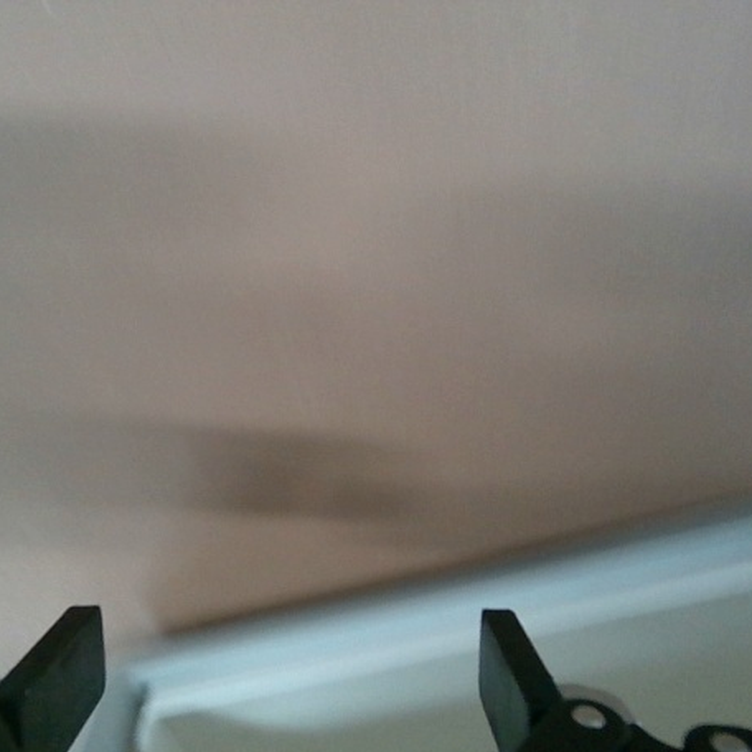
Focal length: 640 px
Q: distance camera the drawer at (459, 637)
Tell me briefly.
A: 22.9 cm.
Q: lateral offset of the drawer at (459, 637) from the end effector's fingertips. Tell me briefly.
A: Roughly 5.6 cm right for the drawer at (459, 637).
